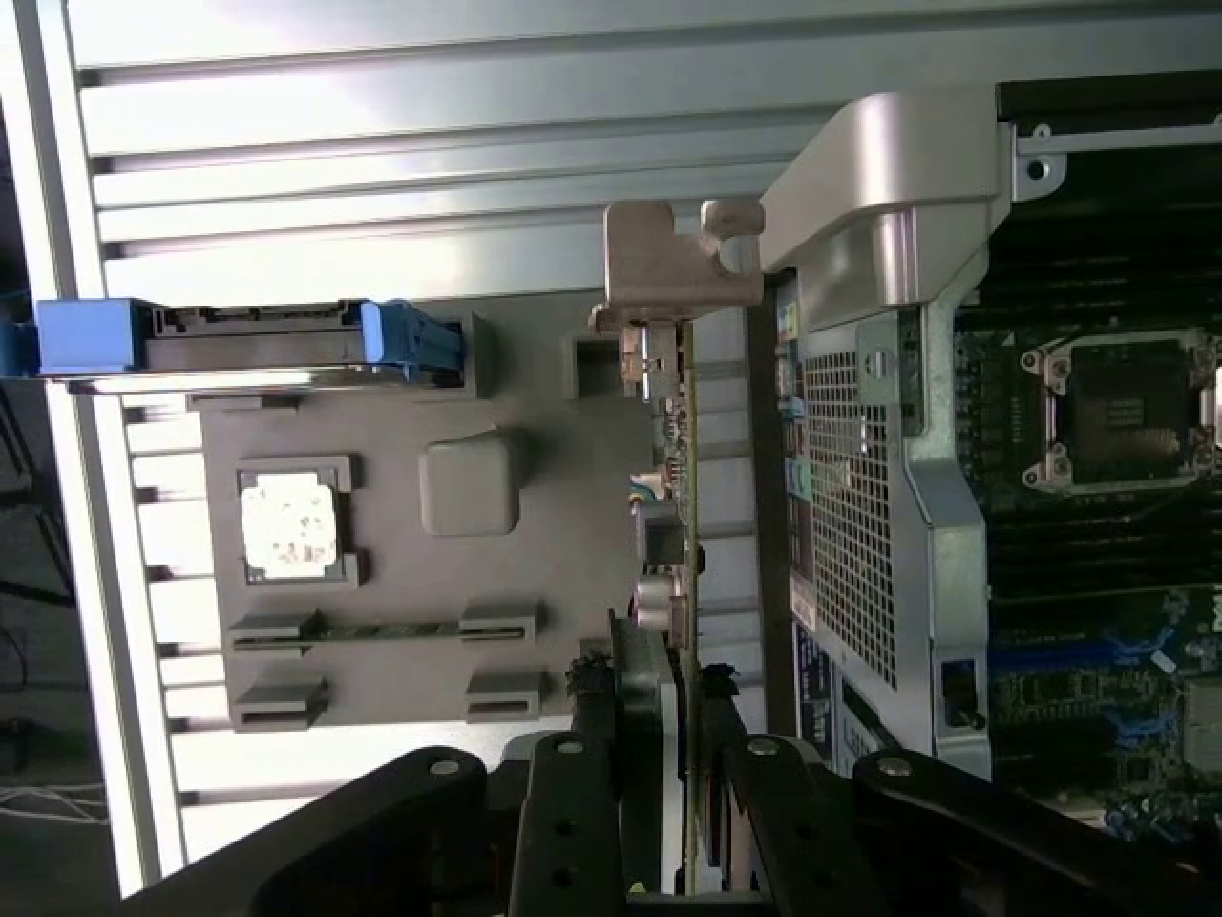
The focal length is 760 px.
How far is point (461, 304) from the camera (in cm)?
36.3
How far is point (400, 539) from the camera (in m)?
0.372
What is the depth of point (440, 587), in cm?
37.4
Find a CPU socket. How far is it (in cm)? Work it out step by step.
Position in the image: (1127, 396)
Edge pixels: (1114, 336), (1124, 490)
Size in pixels = √((1124 − 1114)² + (490 − 336)²) = 154 px
Actual size ≈ 7.4 cm
Depth = focal length × actual size ÷ size in pixels = 760 × 7.4 ÷ 154 = 36.5 cm
